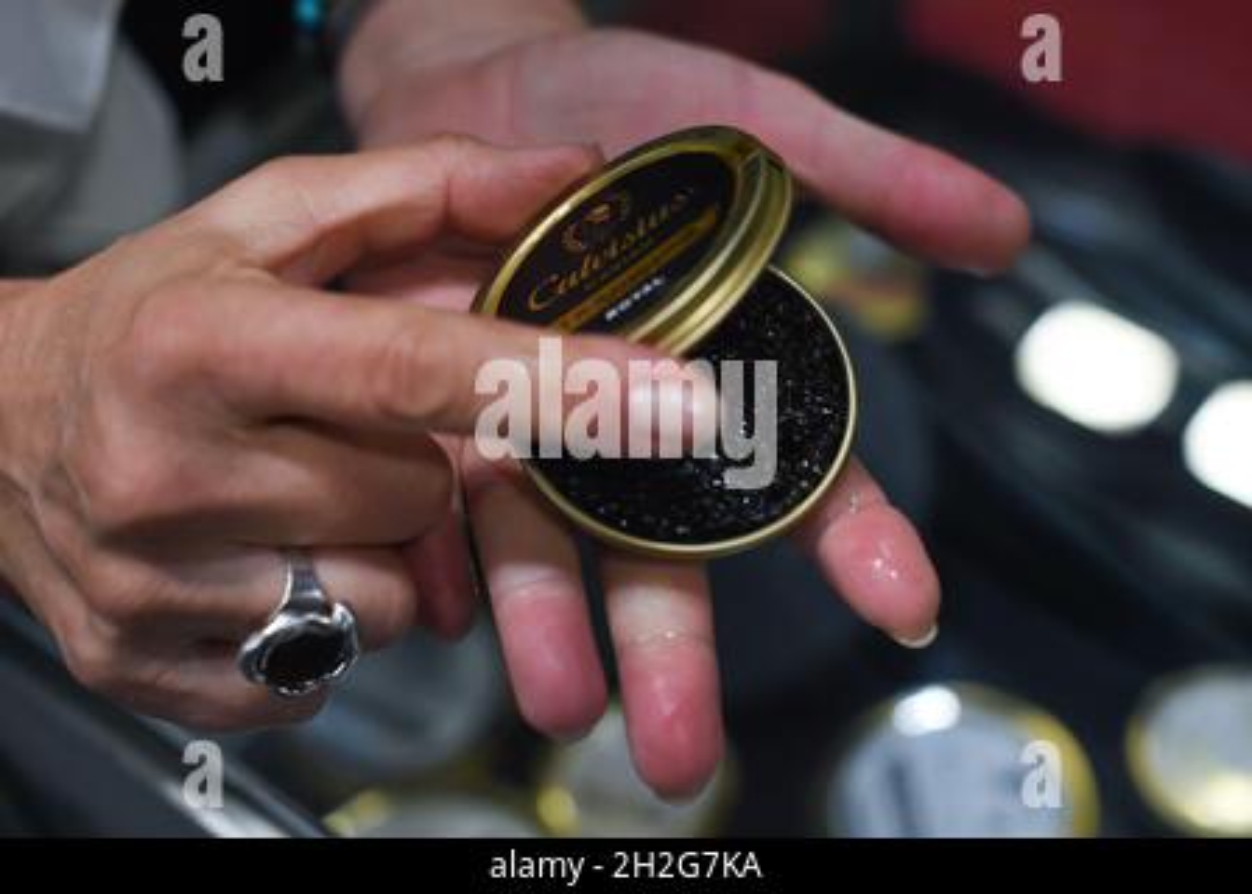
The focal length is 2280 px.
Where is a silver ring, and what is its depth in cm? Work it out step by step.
Pixel: (303, 638)
Opposite edges: (280, 694), (317, 574)
Size in pixels = √((317 - 280)² + (694 - 574)²) = 126 px
Real size ≈ 2.6 cm
Depth = focal length × real size / size in pixels = 2280 × 2.6 / 126 = 47.0 cm
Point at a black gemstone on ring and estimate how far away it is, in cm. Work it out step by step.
Pixel: (306, 657)
Opposite edges: (266, 674), (350, 638)
Size in pixels = √((350 - 266)² + (674 - 638)²) = 91 px
Real size ≈ 1.9 cm
Depth = focal length × real size / size in pixels = 2280 × 1.9 / 91 = 47.6 cm
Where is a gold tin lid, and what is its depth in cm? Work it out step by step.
Pixel: (649, 241)
Opposite edges: (479, 311), (789, 177)
Size in pixels = √((789 - 479)² + (311 - 177)²) = 338 px
Real size ≈ 6.9 cm
Depth = focal length × real size / size in pixels = 2280 × 6.9 / 338 = 46.5 cm
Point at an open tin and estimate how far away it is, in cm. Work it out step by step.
Pixel: (688, 305)
Opposite edges: (649, 143), (733, 551)
Size in pixels = √((733 - 649)² + (551 - 143)²) = 417 px
Real size ≈ 8.6 cm
Depth = focal length × real size / size in pixels = 2280 × 8.6 / 417 = 47.0 cm
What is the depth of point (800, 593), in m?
0.606
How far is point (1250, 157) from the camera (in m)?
0.653
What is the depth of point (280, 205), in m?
0.462
